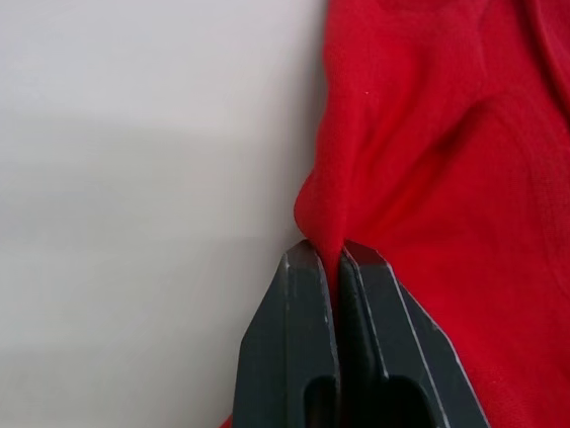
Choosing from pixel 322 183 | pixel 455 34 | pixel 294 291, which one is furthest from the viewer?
pixel 455 34

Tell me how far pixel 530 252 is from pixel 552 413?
0.141ft

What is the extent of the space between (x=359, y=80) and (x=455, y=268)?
59 mm

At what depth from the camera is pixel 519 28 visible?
0.590 feet

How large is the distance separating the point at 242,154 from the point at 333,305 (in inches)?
2.47

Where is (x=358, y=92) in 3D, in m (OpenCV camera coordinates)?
(0.021, -0.034, 0.112)

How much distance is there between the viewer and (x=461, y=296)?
0.353 ft

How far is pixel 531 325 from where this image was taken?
0.108 metres

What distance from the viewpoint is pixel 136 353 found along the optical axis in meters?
0.091

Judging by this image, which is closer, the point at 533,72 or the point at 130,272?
the point at 130,272

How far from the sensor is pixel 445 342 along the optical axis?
0.062 metres

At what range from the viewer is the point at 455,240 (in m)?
0.111

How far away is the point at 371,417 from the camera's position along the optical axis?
0.196 ft

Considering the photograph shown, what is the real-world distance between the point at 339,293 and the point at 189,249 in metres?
0.046

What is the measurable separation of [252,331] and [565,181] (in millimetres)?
121

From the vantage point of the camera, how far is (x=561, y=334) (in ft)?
0.356

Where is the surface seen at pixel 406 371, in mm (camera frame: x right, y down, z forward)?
(17, 23, 57)

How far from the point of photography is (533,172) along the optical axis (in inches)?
5.00

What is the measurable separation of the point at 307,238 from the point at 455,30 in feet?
0.351

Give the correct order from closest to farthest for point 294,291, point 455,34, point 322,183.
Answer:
point 294,291, point 322,183, point 455,34

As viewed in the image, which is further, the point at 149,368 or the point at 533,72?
the point at 533,72

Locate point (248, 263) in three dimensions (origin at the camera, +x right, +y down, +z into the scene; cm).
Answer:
(-1.0, 1.3, 10.5)
